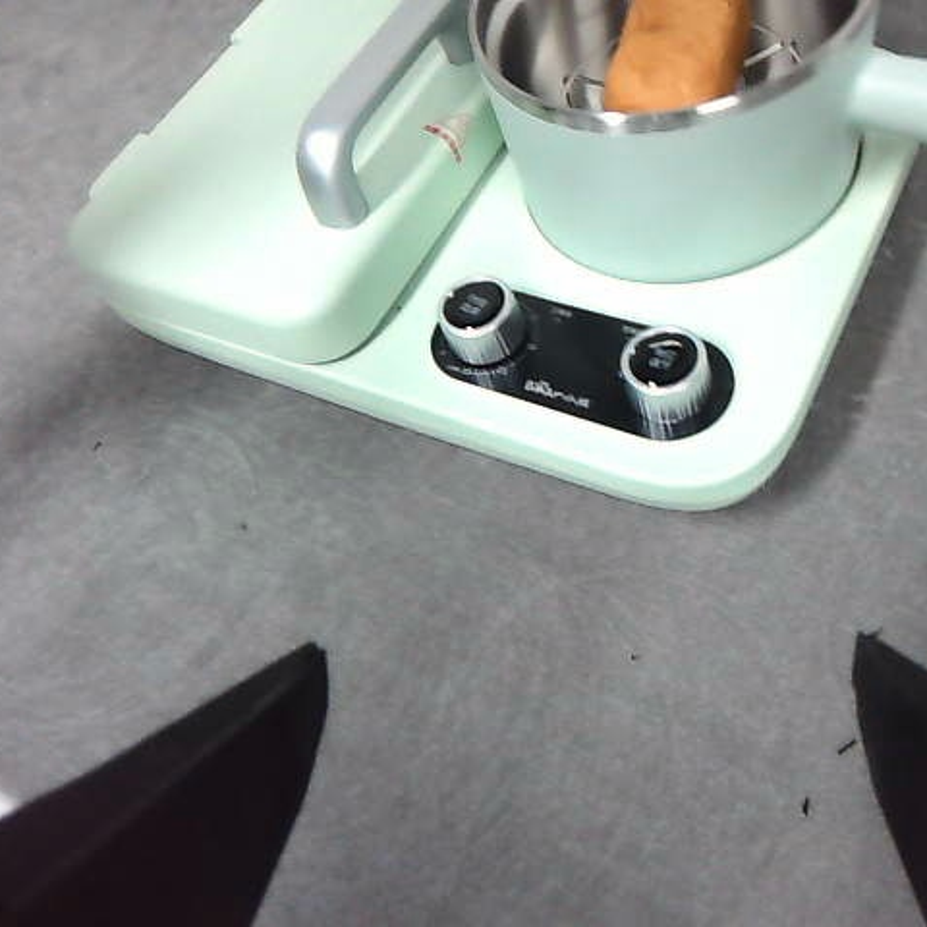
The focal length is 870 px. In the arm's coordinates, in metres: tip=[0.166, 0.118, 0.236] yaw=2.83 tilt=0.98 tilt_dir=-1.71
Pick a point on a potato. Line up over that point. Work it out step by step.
Potato: pixel (676, 49)
Spot straight below the gripper: (744, 893)
Offset right in the image ≈ 0.014 m, ignoring height (the point only appears left of the landing spot because of the viewpoint)
Offset up in the image ≈ 0.265 m
Image right, in the arm's axes = (cos(yaw), sin(yaw)) = (cos(2.83), sin(2.83)) = (-0.952, 0.307)
Image up, in the arm's axes = (-sin(yaw), cos(yaw)) = (-0.307, -0.952)
Move = offset right × image right + offset up × image up = 0.014 × (-0.952, 0.307) + 0.265 × (-0.307, -0.952) = (-0.095, -0.248) m
Goal = tip + move = (0.166, 0.118) + (-0.095, -0.248) = (0.071, -0.130) m
Distance to move = √((-0.095)² + (-0.248)²) = 0.266 m
Lined up before moving (within 0.02 m)? 0.266 ≥ 0.02, so no
